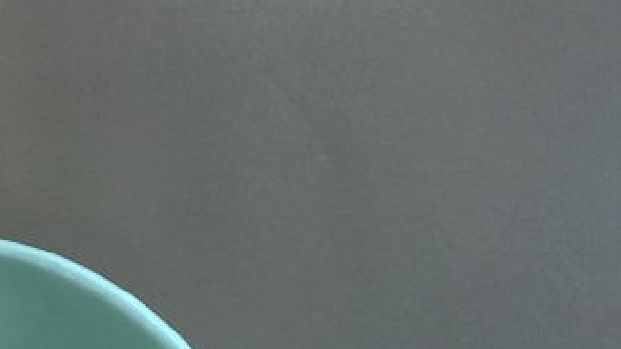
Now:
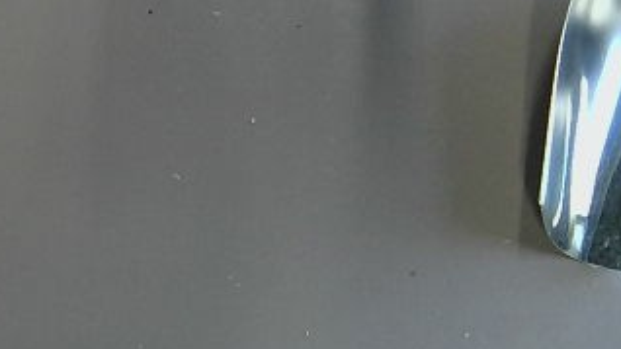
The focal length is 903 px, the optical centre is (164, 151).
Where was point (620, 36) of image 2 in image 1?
out of view
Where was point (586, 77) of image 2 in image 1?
out of view
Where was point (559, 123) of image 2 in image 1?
out of view
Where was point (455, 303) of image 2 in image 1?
out of view
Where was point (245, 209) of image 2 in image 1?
out of view
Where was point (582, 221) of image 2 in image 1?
out of view
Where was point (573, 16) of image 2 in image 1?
out of view
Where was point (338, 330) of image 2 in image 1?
out of view
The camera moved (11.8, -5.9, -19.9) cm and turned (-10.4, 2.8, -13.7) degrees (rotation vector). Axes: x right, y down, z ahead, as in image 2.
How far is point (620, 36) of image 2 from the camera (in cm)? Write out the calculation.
Match in image 1: out of view, so can't triangulate
Depth ≈ 38.1 cm
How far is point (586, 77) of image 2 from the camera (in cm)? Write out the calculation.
Match in image 1: out of view, so can't triangulate
Depth ≈ 37.6 cm
